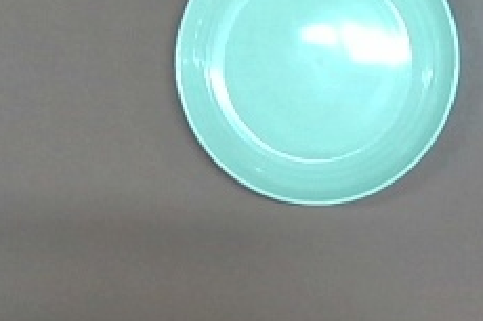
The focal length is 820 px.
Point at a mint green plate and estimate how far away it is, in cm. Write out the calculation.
Location: (316, 34)
Opposite edges: (177, 60), (458, 60)
Size in the image = 458 - 177 = 281 px
Real size: about 19.8 cm
Distance = focal length * real size / size in the image = 820 * 19.8 / 281 = 57.8 cm
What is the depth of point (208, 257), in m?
0.62
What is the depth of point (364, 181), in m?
0.59
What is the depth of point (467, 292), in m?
0.62
